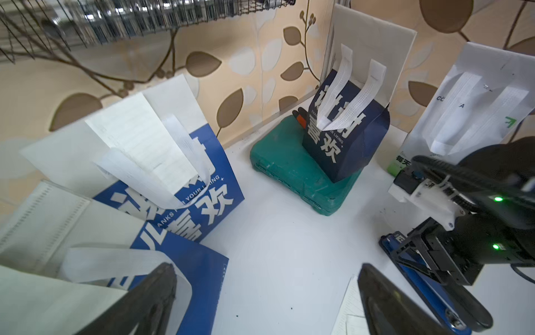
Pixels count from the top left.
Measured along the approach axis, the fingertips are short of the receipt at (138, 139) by 180 mm.
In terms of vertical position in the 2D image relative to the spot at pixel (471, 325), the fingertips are further up.
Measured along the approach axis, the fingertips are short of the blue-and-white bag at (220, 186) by 240 mm.
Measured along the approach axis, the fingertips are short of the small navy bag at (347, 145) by 238 mm.
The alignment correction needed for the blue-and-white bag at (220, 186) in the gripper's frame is 89 mm left and 103 mm down.
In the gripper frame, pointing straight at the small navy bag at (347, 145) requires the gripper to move down.
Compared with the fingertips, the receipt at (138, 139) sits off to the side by 174 mm left.
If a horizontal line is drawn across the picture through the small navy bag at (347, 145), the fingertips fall below it.
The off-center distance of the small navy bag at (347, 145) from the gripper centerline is 138 mm right.
